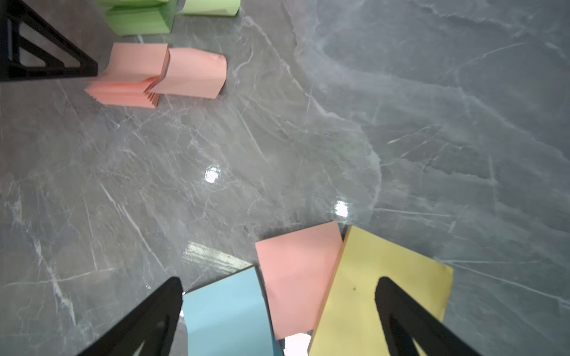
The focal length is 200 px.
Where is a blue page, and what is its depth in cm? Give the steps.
Pixel: (226, 319)
Edge pixels: (188, 335), (266, 310)
Size in pixels = √((266 − 188)² + (335 − 310)²) = 82 px
Actual size ≈ 7.6 cm
Distance from the camera = focal length × actual size ÷ size in pixels = 200 × 7.6 ÷ 82 = 18.5 cm
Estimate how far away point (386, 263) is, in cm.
15.9
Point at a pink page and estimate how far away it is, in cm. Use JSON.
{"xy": [297, 256], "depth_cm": 18.0}
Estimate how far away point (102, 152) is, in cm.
23.7
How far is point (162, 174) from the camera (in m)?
0.22
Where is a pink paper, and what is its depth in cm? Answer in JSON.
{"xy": [194, 77], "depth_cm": 23.6}
